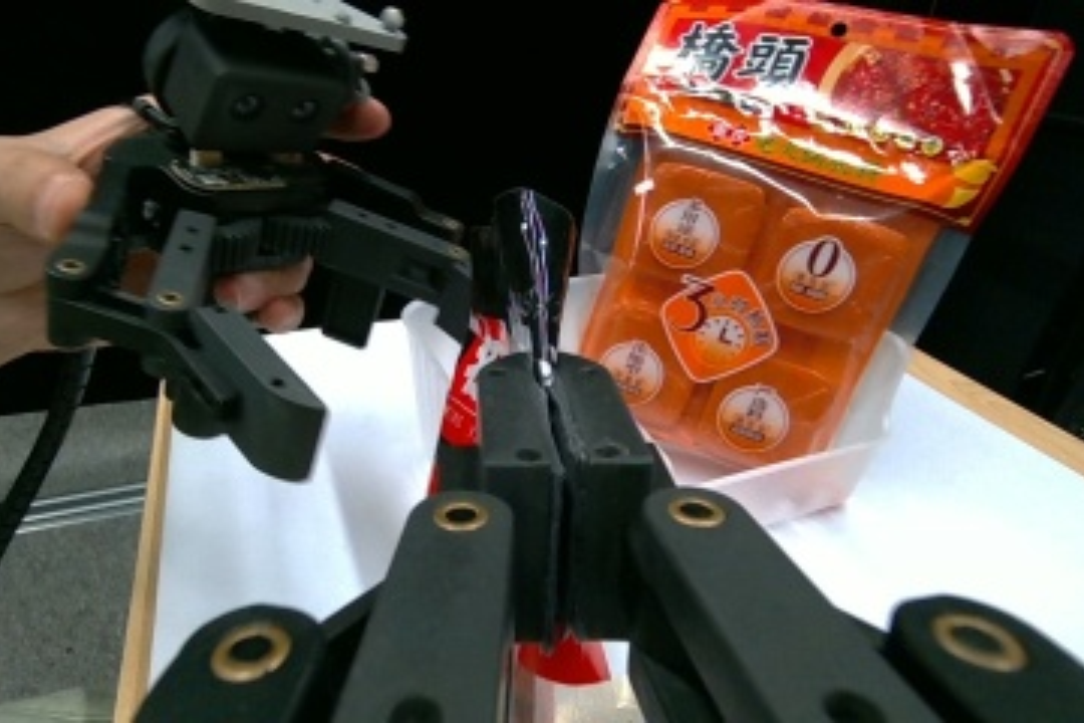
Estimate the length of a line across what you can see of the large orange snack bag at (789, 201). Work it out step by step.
Physical size ≈ 18.0 cm
Opposite edges: (616, 115), (942, 278)
Size in the image = √((942 - 616)² + (278 - 115)²) = 364 px
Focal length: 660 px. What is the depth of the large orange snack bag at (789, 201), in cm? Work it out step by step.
Depth = focal length × physical size / size in the image = 660 × 18.0 / 364 = 32.6 cm
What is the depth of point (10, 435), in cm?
145.6
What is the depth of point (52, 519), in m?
1.24
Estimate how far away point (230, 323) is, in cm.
14.5
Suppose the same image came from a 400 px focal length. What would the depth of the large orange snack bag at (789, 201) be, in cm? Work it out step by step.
Depth = focal length × physical size / size in the image = 400 × 18.0 / 364 = 19.8 cm
